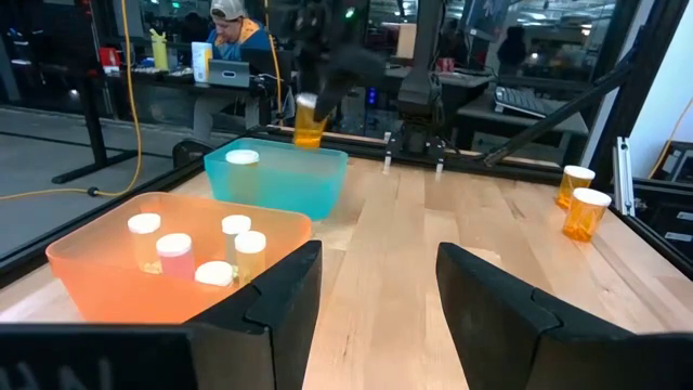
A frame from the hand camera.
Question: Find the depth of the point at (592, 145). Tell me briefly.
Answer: The point at (592, 145) is at a depth of 0.860 meters.

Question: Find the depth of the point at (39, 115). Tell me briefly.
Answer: The point at (39, 115) is at a depth of 3.736 meters.

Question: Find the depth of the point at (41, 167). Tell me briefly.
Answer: The point at (41, 167) is at a depth of 2.784 meters.

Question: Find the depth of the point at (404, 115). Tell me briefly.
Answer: The point at (404, 115) is at a depth of 0.706 meters.

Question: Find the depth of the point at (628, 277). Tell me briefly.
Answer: The point at (628, 277) is at a depth of 0.421 meters.

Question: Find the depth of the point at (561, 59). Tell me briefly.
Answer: The point at (561, 59) is at a depth of 3.271 meters.

